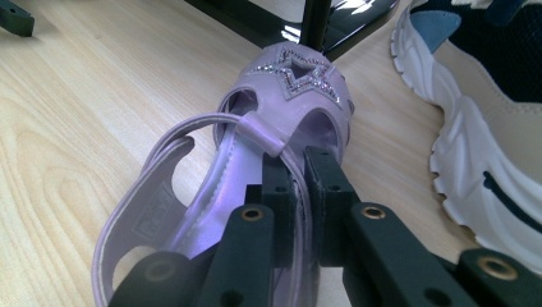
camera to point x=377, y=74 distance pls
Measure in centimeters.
20.8
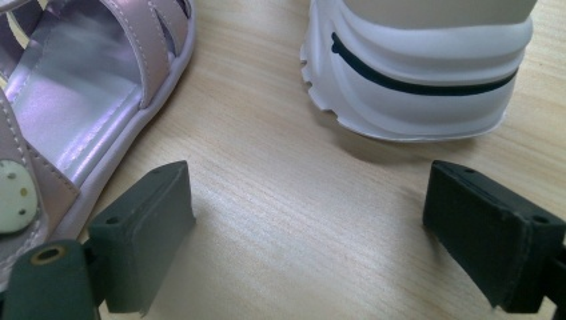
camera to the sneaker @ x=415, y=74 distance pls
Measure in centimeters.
8.8
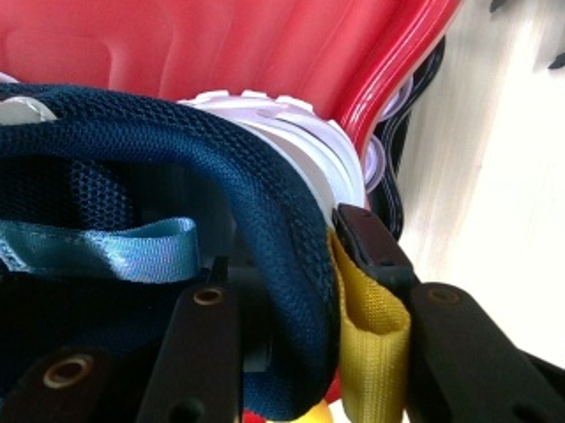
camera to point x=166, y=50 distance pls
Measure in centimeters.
15.0
